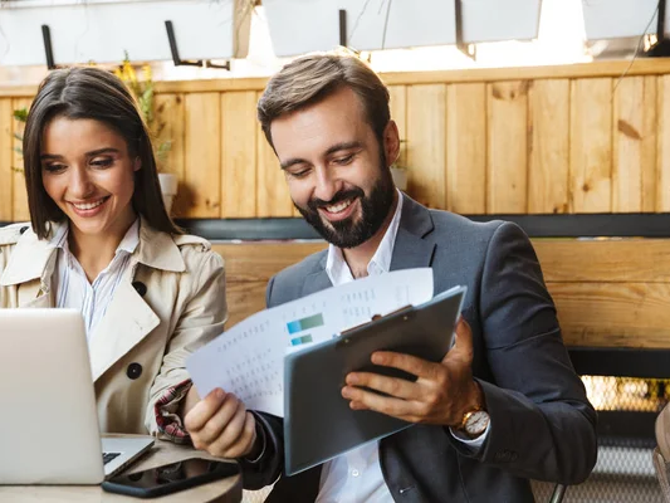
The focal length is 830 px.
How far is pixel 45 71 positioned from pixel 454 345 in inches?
87.4

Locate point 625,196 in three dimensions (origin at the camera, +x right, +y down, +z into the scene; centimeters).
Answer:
(83, -16, 236)

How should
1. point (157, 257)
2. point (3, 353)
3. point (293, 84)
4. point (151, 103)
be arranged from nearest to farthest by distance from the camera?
point (3, 353)
point (293, 84)
point (157, 257)
point (151, 103)

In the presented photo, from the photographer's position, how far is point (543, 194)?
2.41m

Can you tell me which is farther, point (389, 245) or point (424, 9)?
point (424, 9)

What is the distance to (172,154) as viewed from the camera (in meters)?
2.68

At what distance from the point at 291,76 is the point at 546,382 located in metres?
0.69

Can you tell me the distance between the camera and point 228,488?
1209 mm

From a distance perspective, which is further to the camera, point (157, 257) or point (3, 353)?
point (157, 257)

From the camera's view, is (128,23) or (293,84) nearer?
(293,84)

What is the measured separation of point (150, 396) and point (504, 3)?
1.46 meters

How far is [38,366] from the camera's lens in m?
1.13

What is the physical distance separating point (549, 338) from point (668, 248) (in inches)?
37.3

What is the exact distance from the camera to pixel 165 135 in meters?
2.68

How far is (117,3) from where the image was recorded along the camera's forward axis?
263 cm

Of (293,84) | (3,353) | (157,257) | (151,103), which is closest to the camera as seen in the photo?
(3,353)

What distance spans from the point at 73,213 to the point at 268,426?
0.73 m

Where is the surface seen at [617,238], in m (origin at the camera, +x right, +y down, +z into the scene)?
(0.81, -0.04, 2.35)

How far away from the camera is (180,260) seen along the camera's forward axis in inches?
71.9

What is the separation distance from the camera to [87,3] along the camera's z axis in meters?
2.66

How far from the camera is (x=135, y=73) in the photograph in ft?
8.93

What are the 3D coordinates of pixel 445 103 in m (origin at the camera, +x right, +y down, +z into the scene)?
(0.33, -0.44, 2.47)

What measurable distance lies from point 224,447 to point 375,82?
2.33 ft
